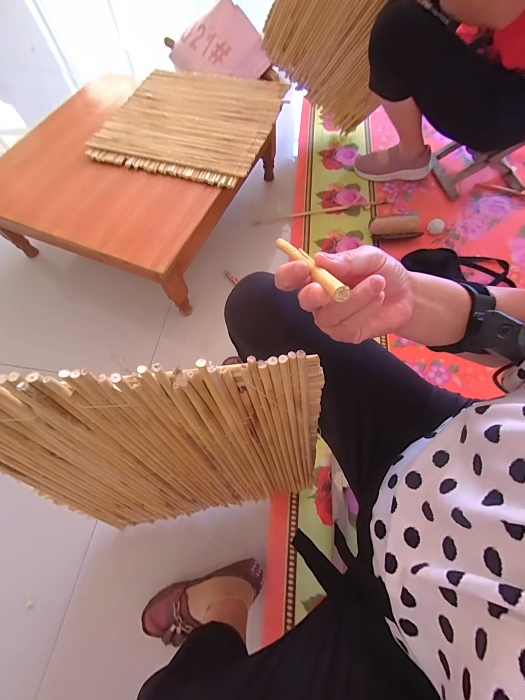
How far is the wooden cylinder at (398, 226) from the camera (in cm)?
95.4
